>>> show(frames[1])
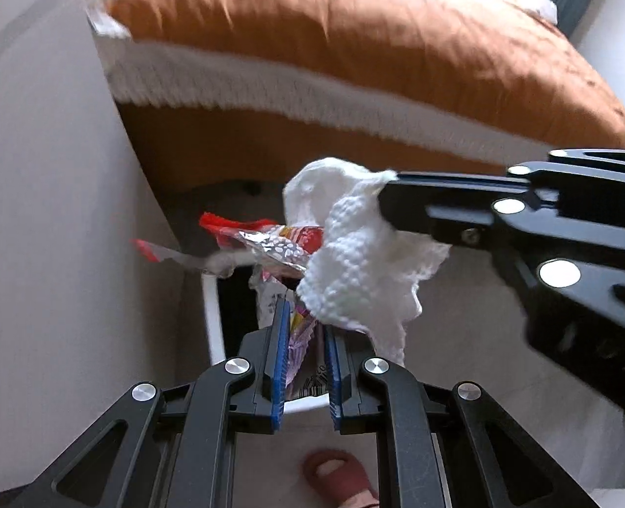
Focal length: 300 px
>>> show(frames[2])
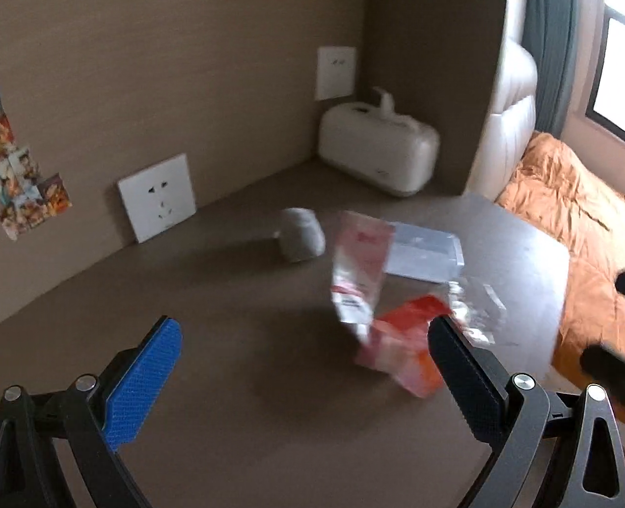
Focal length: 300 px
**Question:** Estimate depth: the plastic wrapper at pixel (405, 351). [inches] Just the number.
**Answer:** 7.9

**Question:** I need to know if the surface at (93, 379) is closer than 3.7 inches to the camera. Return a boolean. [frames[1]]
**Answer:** False

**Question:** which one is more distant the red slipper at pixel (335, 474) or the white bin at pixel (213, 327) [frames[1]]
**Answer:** red slipper

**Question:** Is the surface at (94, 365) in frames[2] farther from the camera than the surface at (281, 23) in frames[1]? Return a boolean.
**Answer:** False

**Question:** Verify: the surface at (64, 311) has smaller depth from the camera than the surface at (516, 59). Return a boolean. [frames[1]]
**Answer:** True

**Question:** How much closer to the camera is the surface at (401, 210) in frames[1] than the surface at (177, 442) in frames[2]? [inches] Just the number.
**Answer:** 3.0

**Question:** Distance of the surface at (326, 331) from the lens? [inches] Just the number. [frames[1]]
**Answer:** 3.7

